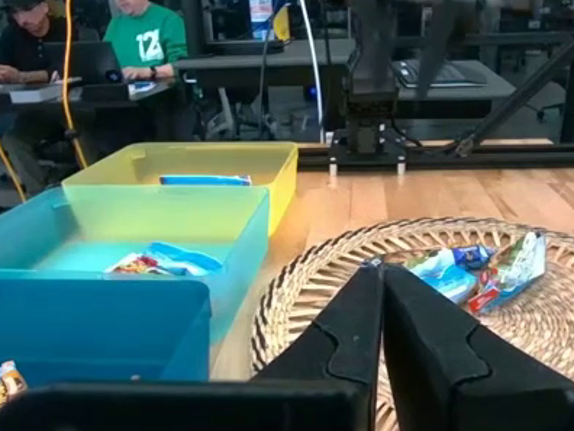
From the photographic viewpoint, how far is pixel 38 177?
227.7 centimetres

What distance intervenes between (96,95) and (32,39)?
3.517ft

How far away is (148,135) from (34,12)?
1.03m

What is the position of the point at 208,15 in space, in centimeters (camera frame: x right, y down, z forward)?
(-19.5, -50.1, 118.1)

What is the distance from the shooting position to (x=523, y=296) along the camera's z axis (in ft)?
1.27

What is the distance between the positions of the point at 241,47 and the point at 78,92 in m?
1.17

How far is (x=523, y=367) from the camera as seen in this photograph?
0.06 metres

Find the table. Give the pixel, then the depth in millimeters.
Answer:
[355,202], 632 millimeters

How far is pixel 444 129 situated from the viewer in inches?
38.54

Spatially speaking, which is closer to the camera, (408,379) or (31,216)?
(408,379)

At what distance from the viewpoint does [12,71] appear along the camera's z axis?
2.75 m

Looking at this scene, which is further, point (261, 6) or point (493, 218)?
point (261, 6)

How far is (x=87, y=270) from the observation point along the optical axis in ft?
1.68

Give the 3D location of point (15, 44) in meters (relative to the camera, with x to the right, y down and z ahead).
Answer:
(-1.519, -0.963, 2.743)

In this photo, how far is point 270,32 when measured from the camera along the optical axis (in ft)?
4.50

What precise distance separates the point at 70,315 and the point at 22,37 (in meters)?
2.90

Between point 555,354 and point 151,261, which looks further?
point 151,261

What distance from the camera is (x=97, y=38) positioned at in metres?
2.48
